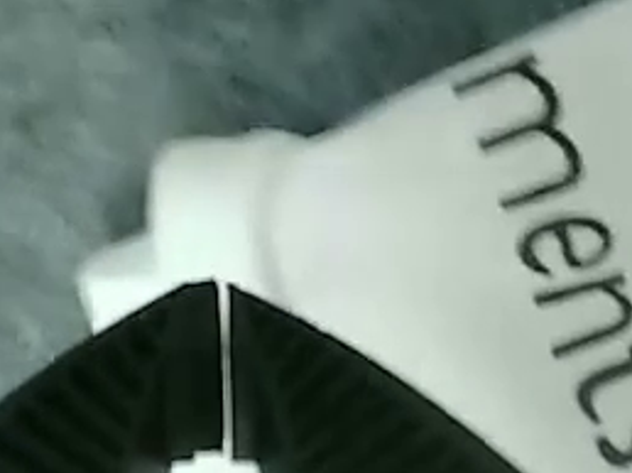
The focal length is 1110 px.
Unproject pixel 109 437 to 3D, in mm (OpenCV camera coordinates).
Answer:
(-20, 19, 108)

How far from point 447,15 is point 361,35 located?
0.58 inches

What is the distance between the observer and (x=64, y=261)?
199mm

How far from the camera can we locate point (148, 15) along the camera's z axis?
18.4 centimetres

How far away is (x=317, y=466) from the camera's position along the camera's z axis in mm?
107

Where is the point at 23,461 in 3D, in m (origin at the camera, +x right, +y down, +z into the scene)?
(-0.026, 0.020, 0.103)

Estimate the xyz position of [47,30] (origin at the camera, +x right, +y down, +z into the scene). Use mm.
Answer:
(-45, -34, 184)

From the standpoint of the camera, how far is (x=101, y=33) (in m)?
0.18

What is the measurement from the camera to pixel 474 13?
0.605 ft

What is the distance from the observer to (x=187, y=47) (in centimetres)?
18.6

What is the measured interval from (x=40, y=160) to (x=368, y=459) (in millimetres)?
106

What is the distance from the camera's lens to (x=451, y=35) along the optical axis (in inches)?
7.31

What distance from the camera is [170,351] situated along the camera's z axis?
0.12 metres

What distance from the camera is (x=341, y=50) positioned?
187 mm
